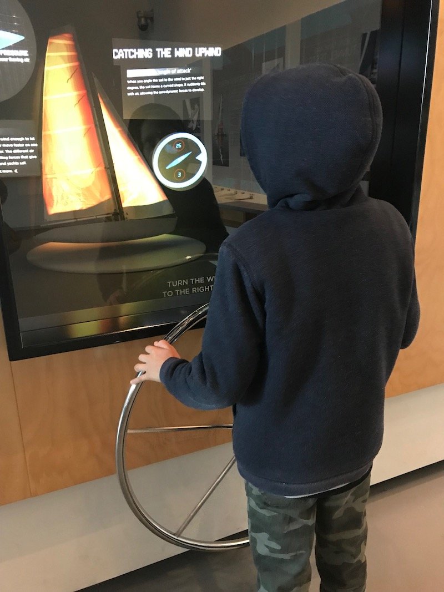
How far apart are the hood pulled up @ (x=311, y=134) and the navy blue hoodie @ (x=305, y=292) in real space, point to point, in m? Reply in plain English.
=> Straight-line distance, the hood pulled up @ (x=311, y=134) to the navy blue hoodie @ (x=305, y=292): 0.26 meters.
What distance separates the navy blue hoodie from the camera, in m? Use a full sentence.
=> The depth at the navy blue hoodie is 1.20 meters.
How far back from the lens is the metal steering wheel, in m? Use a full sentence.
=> Relative to the camera, the metal steering wheel sits at a depth of 1.51 meters.
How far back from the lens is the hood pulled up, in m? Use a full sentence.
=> The camera is separated from the hood pulled up by 1.12 meters.
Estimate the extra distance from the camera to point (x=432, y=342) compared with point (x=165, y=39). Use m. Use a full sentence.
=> The front-to-back separation from point (x=165, y=39) back to point (x=432, y=342) is 0.62 meters.
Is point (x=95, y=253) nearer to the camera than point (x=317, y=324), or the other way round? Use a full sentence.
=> Comparing how far point (x=317, y=324) and point (x=95, y=253) are from the camera, the nearer is point (x=317, y=324).
